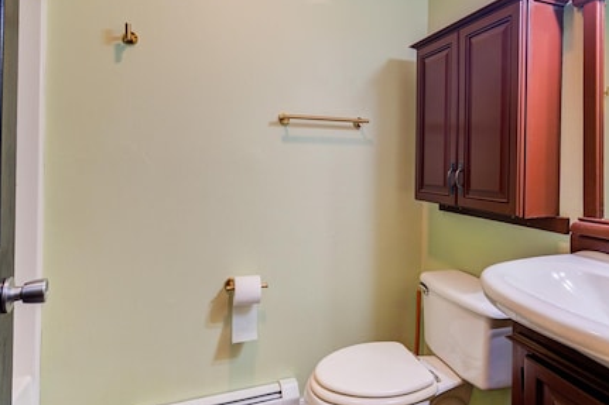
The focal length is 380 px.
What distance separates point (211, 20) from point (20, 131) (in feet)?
2.83

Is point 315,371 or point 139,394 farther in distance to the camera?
point 139,394

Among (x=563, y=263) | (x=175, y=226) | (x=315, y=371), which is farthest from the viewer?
(x=175, y=226)

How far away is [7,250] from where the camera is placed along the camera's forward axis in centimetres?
79

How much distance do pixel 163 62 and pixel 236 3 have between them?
428mm

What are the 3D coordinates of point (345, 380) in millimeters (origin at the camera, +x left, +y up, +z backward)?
(-151, -616, -1379)

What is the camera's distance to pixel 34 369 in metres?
1.61

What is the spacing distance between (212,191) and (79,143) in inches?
21.6

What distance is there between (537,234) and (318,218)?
96cm

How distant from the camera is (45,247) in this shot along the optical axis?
1.61m

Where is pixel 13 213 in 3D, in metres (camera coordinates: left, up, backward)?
(0.58, -0.02, -0.81)

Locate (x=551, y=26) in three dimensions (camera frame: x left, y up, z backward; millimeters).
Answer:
(-861, 614, -1206)

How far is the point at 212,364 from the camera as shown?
5.97ft

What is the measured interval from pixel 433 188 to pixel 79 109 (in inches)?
59.8

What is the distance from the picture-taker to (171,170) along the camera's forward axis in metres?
1.69

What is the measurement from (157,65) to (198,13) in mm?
296

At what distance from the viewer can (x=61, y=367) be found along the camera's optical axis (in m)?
1.67

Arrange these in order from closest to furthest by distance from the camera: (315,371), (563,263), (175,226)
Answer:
(563,263) < (315,371) < (175,226)

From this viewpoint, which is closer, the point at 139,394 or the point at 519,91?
the point at 519,91

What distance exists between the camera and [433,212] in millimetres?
1978

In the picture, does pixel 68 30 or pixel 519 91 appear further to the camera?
pixel 68 30

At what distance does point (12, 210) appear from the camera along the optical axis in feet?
2.65

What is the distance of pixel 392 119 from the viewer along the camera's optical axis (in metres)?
1.96
